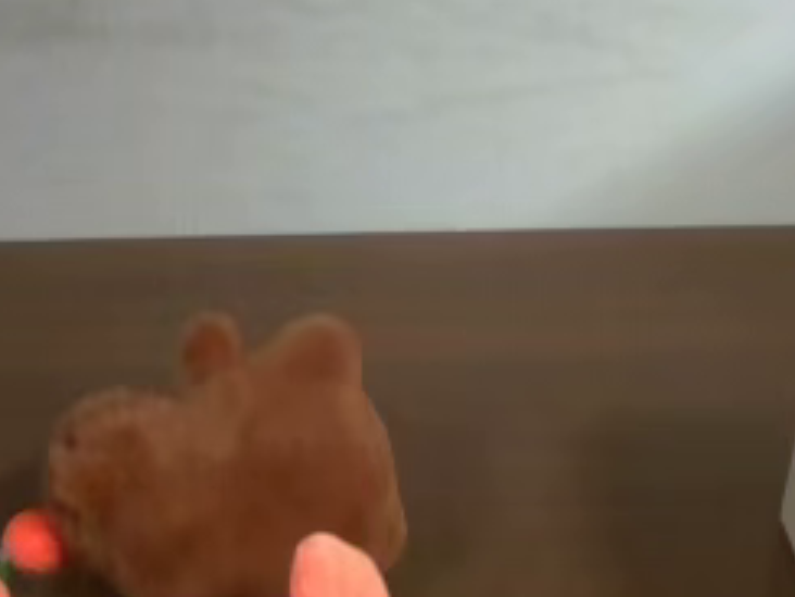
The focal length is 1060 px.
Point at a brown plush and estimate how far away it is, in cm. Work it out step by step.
Position in the image: (216, 471)
Edges: (58, 530), (375, 411)
Size in pixels = sqrt((375 - 58)^2 + (530 - 411)^2) = 339 px
Real size: about 10.9 cm
Depth = focal length * real size / size in pixels = 1060 * 10.9 / 339 = 34.1 cm
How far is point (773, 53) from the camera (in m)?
0.60
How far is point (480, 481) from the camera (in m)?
0.42
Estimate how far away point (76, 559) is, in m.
0.36
